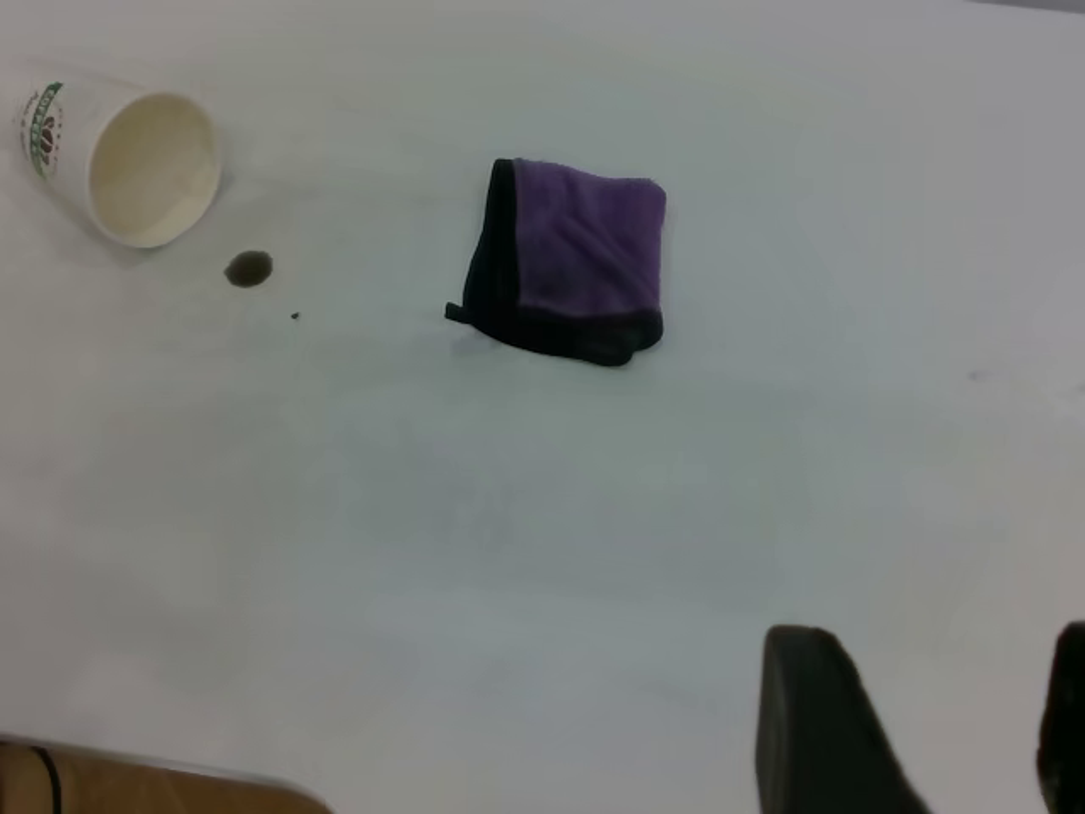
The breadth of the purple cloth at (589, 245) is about 84 millimeters.
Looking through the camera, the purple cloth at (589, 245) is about 589 millimeters away.
